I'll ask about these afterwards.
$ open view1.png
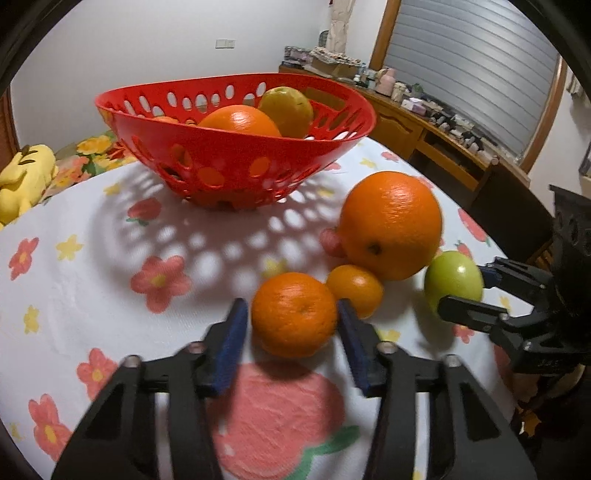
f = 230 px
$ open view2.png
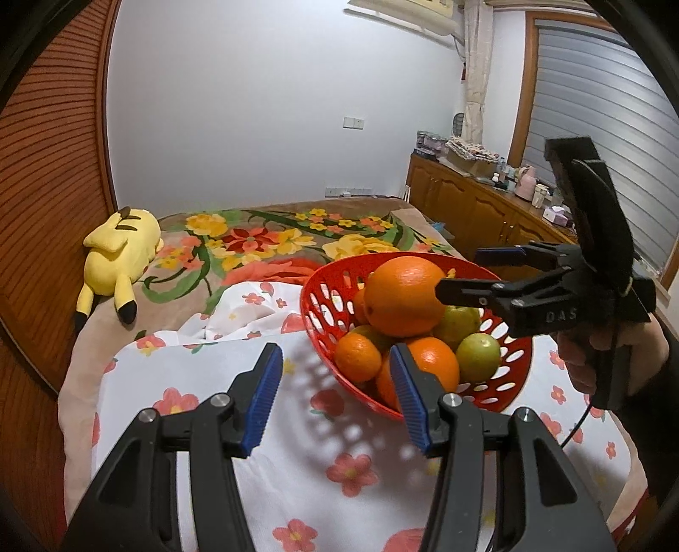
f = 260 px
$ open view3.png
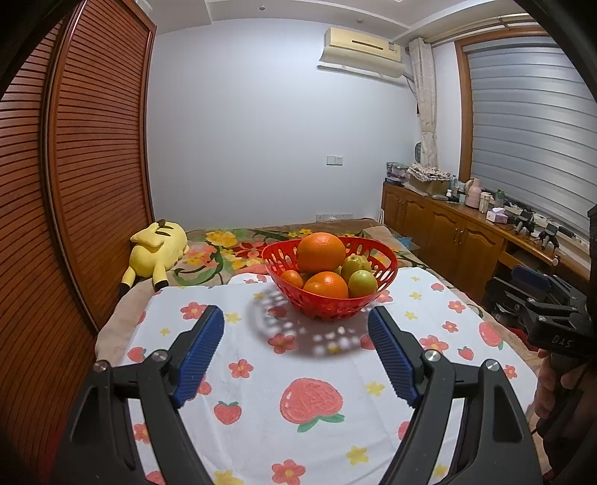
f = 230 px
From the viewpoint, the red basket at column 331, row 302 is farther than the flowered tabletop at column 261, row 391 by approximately 5.6 cm.
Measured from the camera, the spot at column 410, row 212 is 190.8 cm away.
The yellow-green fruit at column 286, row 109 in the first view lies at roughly 18.5 cm from the camera.
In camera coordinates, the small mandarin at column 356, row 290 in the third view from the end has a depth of 12.4 cm.
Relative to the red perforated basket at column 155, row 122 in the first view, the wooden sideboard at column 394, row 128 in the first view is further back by 110.9 cm.
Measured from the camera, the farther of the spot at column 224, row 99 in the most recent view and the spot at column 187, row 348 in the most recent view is the spot at column 224, row 99 in the most recent view.
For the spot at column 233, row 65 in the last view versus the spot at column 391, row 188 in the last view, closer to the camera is the spot at column 233, row 65 in the last view.
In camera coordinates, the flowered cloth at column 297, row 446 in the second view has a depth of 20.4 cm.
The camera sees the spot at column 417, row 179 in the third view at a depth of 171.7 cm.
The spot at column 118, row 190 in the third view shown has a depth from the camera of 75.8 cm.
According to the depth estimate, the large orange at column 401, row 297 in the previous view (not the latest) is 21.7 cm from the camera.
